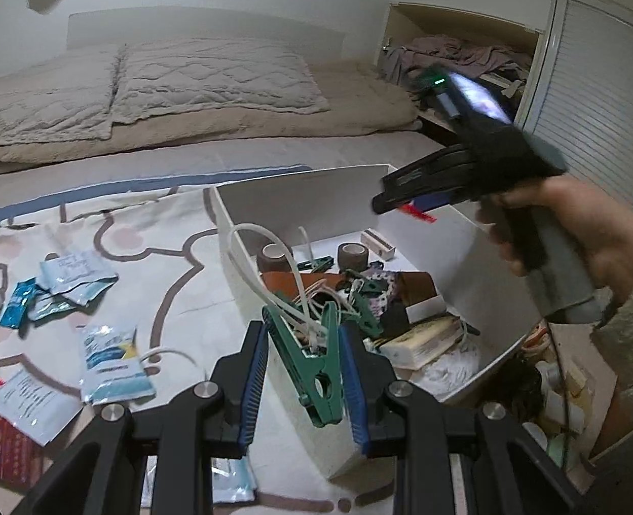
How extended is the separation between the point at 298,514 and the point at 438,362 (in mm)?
186

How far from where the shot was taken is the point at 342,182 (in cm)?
42.4

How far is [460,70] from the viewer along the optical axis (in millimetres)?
987

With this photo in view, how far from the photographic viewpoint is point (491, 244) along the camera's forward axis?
12.56 inches

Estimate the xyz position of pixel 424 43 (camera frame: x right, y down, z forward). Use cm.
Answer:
(51.1, -96.9, 112.0)

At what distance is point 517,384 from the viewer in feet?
0.84

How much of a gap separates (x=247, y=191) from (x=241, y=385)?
30.9cm

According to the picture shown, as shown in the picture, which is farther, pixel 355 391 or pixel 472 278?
pixel 472 278

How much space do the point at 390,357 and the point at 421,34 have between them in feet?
5.59

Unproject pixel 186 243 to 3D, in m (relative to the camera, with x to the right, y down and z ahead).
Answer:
(-0.184, -0.020, 0.414)

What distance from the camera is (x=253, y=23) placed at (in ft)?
3.11

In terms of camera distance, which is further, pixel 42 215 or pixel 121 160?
pixel 121 160

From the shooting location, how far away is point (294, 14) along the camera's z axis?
39.20 inches

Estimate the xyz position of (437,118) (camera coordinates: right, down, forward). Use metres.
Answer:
(0.528, -0.593, 1.184)

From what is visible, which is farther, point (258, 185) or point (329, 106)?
point (329, 106)

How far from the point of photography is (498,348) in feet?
1.09

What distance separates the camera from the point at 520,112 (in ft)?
2.73

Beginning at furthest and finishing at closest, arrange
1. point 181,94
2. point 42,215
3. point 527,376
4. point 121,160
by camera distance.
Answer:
1. point 181,94
2. point 121,160
3. point 42,215
4. point 527,376

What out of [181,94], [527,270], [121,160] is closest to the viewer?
[527,270]

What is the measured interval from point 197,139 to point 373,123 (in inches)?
25.04

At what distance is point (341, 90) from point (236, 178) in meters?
0.72

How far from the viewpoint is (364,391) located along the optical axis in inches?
3.08

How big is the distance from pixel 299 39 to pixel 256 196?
1107 mm
